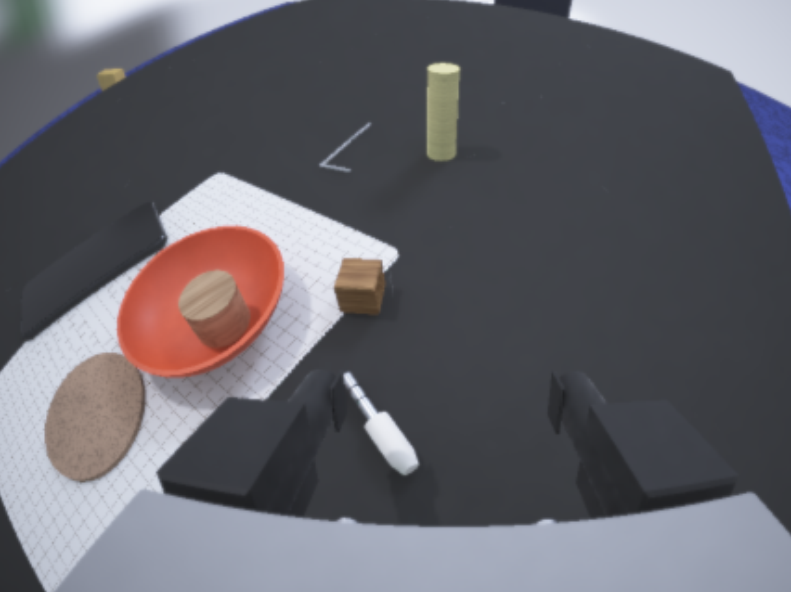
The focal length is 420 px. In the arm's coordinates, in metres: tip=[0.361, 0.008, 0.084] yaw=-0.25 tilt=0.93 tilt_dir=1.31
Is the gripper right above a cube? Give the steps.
Cube: at (359, 286)
Where the gripper would land if lowered vertically: (444, 450)
Gap right in the picture ≈ -0.046 m
Gap up in the picture ≈ 0.079 m
Picture right, in the arm's axes = (cos(yaw), sin(yaw)) = (cos(-0.25), sin(-0.25)) = (0.969, -0.247)
Picture up, in the arm's axes = (-sin(yaw), cos(yaw)) = (0.247, 0.969)
Move = gap right * picture right + gap up * picture up = -0.046 * (0.969, -0.247) + 0.079 * (0.247, 0.969) = (-0.025, 0.088) m
New position = tip + move = (0.361, 0.008) + (-0.025, 0.088) = (0.336, 0.096) m
Distance to move = sqrt((-0.025)^2 + 0.088^2) = 0.091 m
Lined up (within 0.02 m)? 0.091 >= 0.02, so no
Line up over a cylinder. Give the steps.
Cylinder: at (214, 308)
Where the gripper would land if lowered vertically: (444, 450)
Gap right in the picture ≈ -0.121 m
Gap up in the picture ≈ 0.056 m
Picture right, in the arm's axes = (cos(yaw), sin(yaw)) = (cos(-0.25), sin(-0.25)) = (0.969, -0.247)
Picture up, in the arm's axes = (-sin(yaw), cos(yaw)) = (0.247, 0.969)
Move = gap right * picture right + gap up * picture up = -0.121 * (0.969, -0.247) + 0.056 * (0.247, 0.969) = (-0.103, 0.084) m
New position = tip + move = (0.361, 0.008) + (-0.103, 0.084) = (0.258, 0.092) m
Distance to move = sqrt((-0.103)^2 + 0.084^2) = 0.133 m
Already lined up (within 0.02 m)? 0.133 >= 0.02, so no
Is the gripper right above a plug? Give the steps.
Plug: at (383, 431)
Where the gripper would land if lowered vertically: (444, 450)
Gap right in the picture ≈ -0.027 m
Gap up in the picture ≈ 0.004 m
Picture right, in the arm's axes = (cos(yaw), sin(yaw)) = (cos(-0.25), sin(-0.25)) = (0.969, -0.247)
Picture up, in the arm's axes = (-sin(yaw), cos(yaw)) = (0.247, 0.969)
Move = gap right * picture right + gap up * picture up = -0.027 * (0.969, -0.247) + 0.004 * (0.247, 0.969) = (-0.025, 0.011) m
New position = tip + move = (0.361, 0.008) + (-0.025, 0.011) = (0.336, 0.019) m
Distance to move = sqrt((-0.025)^2 + 0.011^2) = 0.027 m
Lined up (within 0.02 m)? 0.027 >= 0.02, so no
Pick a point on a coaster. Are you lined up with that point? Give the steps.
Coaster: at (95, 416)
Where the gripper would land if lowered vertically: (444, 450)
Gap right in the picture ≈ -0.203 m
Gap up in the picture ≈ -0.004 m
Picture right, in the arm's axes = (cos(yaw), sin(yaw)) = (cos(-0.25), sin(-0.25)) = (0.969, -0.247)
Picture up, in the arm's axes = (-sin(yaw), cos(yaw)) = (0.247, 0.969)
Move = gap right * picture right + gap up * picture up = -0.203 * (0.969, -0.247) + (-0.004) * (0.247, 0.969) = (-0.198, 0.046) m
New position = tip + move = (0.361, 0.008) + (-0.198, 0.046) = (0.163, 0.054) m
Distance to move = sqrt((-0.198)^2 + 0.046^2) = 0.203 m
Lined up (within 0.02 m)? 0.203 >= 0.02, so no
